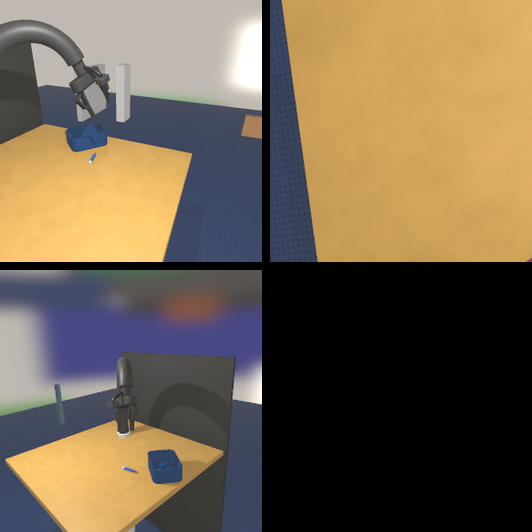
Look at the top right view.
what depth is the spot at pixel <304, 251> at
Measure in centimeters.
146.1 cm, roughly.
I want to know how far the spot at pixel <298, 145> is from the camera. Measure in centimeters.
About 149.8 cm from the camera.
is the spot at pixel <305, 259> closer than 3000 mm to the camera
yes
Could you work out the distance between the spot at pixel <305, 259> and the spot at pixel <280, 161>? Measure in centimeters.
Somewhere around 36.7 cm.
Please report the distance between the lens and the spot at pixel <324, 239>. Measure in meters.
It's roughly 0.396 m from the lens.
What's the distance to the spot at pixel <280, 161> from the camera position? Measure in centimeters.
I'd say 152.3 cm.
